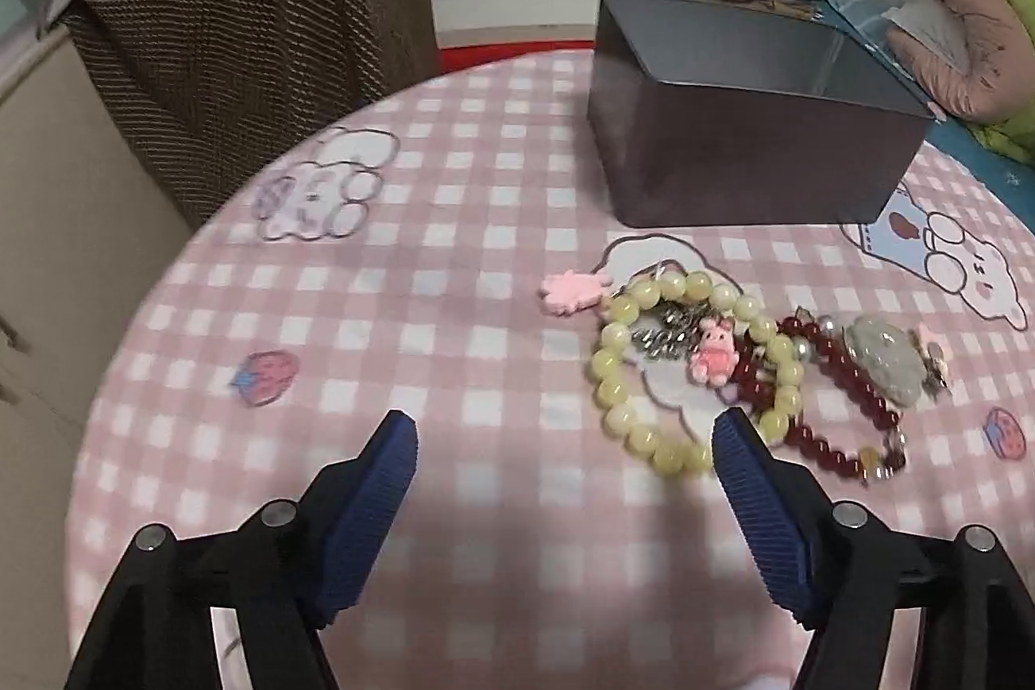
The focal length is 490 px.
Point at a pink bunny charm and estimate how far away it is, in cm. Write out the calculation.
Position in the image: (713, 352)
Edge pixels: (705, 386), (726, 322)
Span in pixels = √((726 - 705)² + (386 - 322)²) = 67 px
Physical span ≈ 2.3 cm
Distance = focal length · physical span / span in pixels = 490 · 2.3 / 67 = 16.8 cm
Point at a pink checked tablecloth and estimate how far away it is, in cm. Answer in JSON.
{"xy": [449, 362], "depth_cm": 15.9}
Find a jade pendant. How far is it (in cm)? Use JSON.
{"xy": [886, 362], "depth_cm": 15.8}
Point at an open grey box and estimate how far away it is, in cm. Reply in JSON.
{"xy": [735, 156], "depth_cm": 17.6}
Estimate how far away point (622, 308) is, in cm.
16.2
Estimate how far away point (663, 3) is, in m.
0.209
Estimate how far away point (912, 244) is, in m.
0.215
